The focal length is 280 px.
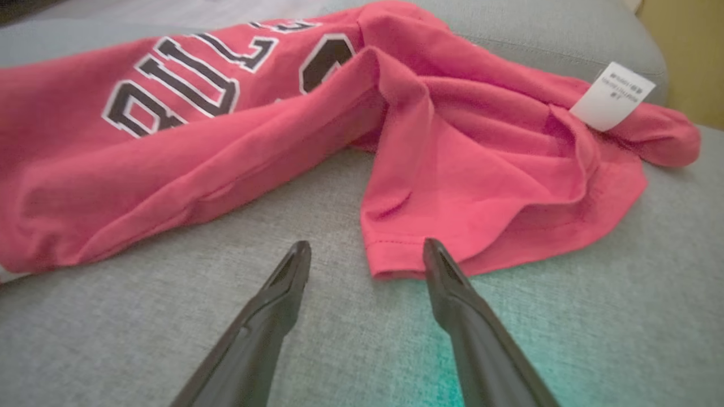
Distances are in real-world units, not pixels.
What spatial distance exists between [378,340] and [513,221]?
78 millimetres

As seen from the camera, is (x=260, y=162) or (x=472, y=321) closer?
(x=472, y=321)

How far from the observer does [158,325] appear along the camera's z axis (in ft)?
0.315

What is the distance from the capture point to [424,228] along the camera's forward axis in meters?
0.118

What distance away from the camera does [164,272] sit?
106 mm

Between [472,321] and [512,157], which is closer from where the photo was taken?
[472,321]

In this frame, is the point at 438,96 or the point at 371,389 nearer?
the point at 371,389

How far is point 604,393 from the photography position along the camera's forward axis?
0.284 ft

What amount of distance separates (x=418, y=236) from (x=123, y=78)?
168 mm

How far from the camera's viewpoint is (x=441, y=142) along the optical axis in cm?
13.9

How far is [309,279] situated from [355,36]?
144 mm

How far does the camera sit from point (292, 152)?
123 millimetres

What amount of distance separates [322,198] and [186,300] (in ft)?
0.216

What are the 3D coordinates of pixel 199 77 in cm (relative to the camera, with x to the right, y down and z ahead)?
(-8.5, -7.8, 14.4)

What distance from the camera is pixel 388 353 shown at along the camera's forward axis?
9.2cm

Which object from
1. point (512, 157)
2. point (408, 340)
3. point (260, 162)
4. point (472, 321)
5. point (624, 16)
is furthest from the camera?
point (624, 16)

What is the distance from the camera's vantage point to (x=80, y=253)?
0.107 m

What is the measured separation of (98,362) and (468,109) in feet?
0.633

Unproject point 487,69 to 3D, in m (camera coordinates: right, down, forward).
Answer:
(0.072, -0.090, 0.158)

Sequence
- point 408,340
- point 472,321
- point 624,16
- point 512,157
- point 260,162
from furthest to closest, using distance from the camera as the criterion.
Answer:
point 624,16, point 512,157, point 260,162, point 408,340, point 472,321

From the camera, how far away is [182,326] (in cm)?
9.6

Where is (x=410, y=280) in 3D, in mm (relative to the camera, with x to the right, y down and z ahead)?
(18, 21, 106)

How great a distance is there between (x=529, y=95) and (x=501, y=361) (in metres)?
0.162
